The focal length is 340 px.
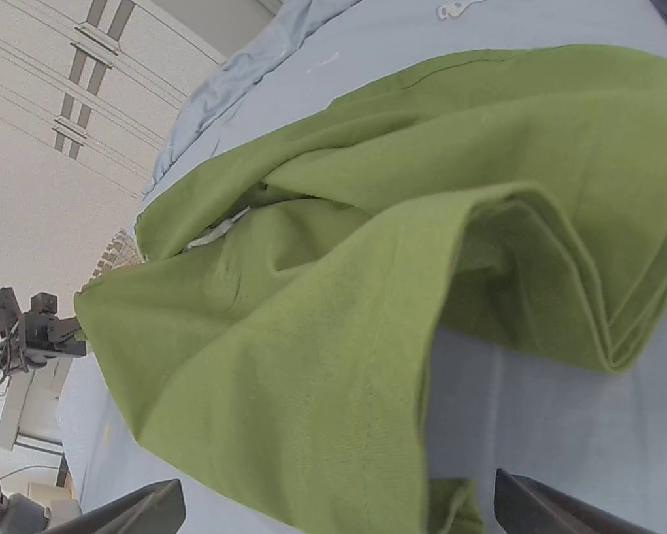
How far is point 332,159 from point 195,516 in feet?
0.765

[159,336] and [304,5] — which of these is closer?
[159,336]

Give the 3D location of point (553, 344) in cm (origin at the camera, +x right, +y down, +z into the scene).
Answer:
(6.7, 2.2, 9.0)

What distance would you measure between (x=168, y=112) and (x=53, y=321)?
1543 millimetres

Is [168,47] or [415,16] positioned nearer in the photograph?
[415,16]

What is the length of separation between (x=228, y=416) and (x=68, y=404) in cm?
95.4

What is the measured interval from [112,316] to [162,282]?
0.192 ft

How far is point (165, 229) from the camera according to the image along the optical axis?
28.7cm

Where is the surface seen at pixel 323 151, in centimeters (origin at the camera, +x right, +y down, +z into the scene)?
(-0.5, -6.1, 17.5)

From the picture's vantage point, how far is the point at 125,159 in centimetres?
194.9

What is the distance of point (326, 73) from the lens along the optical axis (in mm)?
406

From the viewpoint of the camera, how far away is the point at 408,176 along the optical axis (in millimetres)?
118

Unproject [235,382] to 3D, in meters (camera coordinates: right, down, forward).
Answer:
(-0.041, 0.047, 0.130)

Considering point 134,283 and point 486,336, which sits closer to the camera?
point 486,336

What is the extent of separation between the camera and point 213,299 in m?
0.252

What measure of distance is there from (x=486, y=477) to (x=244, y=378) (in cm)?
9.7

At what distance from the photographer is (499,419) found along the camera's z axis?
0.101 meters

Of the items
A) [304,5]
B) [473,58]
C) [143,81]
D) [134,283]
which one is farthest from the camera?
[143,81]

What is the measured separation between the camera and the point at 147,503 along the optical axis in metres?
0.063

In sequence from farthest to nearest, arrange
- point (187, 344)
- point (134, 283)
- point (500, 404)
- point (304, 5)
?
point (304, 5) > point (134, 283) > point (187, 344) > point (500, 404)

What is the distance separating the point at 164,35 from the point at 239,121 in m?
1.031

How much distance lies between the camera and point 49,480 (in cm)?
221.4

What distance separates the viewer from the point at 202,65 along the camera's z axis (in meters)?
1.314
